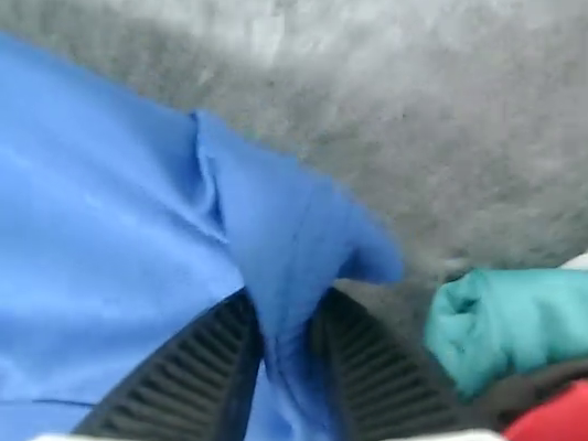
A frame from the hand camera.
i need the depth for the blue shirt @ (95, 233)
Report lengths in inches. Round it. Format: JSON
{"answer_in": 5}
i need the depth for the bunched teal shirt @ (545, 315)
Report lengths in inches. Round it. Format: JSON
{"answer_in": 5}
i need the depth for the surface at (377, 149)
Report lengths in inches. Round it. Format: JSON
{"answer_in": 5}
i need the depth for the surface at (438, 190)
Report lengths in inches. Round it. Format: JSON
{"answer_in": 5}
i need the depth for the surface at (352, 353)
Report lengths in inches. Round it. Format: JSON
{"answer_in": 4}
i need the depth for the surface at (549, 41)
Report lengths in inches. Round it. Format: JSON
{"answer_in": 5}
